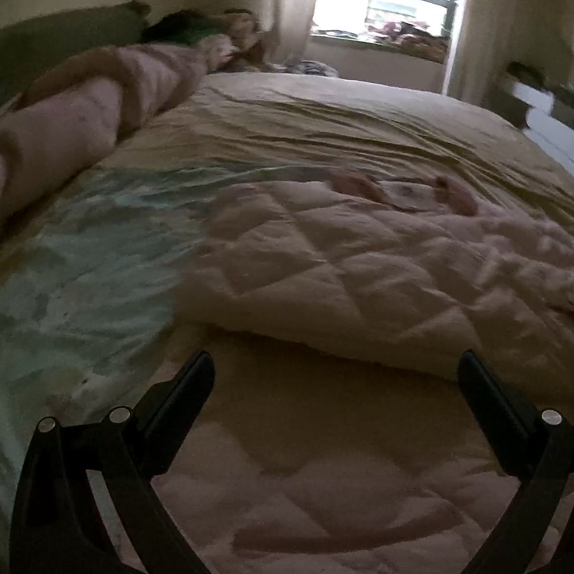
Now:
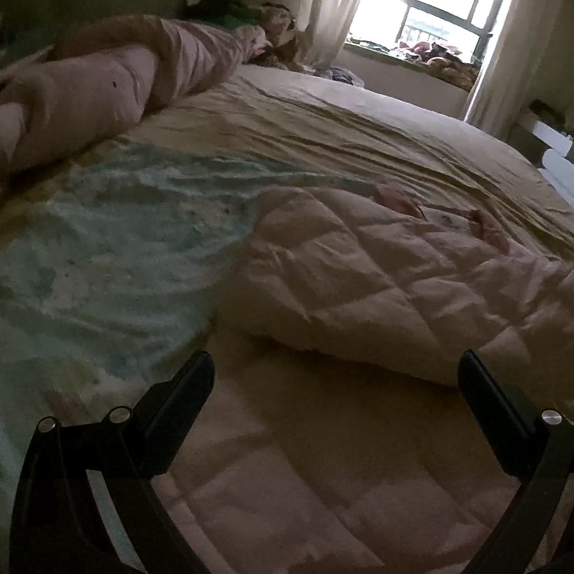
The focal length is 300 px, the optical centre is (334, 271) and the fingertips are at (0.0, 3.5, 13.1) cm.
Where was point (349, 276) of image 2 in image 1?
[277, 258]
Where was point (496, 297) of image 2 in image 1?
[448, 273]
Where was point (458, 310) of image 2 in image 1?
[394, 285]
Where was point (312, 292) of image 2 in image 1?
[247, 277]
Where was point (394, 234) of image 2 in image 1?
[332, 214]
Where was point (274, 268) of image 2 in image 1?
[214, 259]
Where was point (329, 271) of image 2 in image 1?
[261, 256]
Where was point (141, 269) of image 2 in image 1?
[119, 281]
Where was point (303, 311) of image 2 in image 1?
[233, 296]
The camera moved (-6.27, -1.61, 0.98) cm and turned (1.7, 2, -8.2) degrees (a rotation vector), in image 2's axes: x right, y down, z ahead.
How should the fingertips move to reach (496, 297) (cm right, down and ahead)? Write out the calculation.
Match in image 1: (448, 273)
Lens distortion: too large to triangulate
Depth ≈ 23.3 cm
Right of the camera ≈ 14.1 cm
Down from the camera ≈ 2.3 cm
From the fingertips = (right, down, depth) - fingertips = (14.1, 2.3, 23.3) - (0.0, 3.5, 13.1) = (14.1, -1.2, 10.2) cm
Is that point where the fingertips would close? no
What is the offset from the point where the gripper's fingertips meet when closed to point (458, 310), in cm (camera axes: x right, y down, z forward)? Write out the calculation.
Match in image 1: (394, 285)
Lens distortion: too large to triangulate
Depth ≈ 21.9 cm
Right of the camera ≈ 9.7 cm
Down from the camera ≈ 3.0 cm
From the fingertips = (right, down, depth) - fingertips = (9.7, 3.0, 21.9) - (0.0, 3.5, 13.1) = (9.7, -0.5, 8.8) cm
Is that point where the fingertips would close? no
